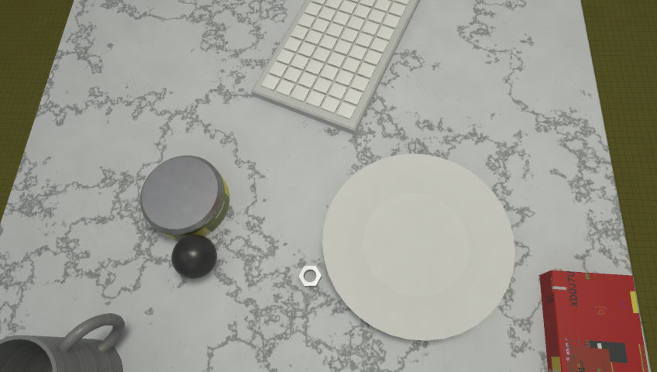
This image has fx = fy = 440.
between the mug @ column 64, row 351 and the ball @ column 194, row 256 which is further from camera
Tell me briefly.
My answer is the ball.
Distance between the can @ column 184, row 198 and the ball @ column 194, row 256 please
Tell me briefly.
Somewhere around 2.5 inches.
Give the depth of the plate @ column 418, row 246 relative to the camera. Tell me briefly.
It's about 17.3 inches away.
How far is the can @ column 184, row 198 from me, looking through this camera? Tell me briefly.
Estimated at 17.3 inches.
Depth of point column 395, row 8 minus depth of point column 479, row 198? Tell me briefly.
by 3.4 inches
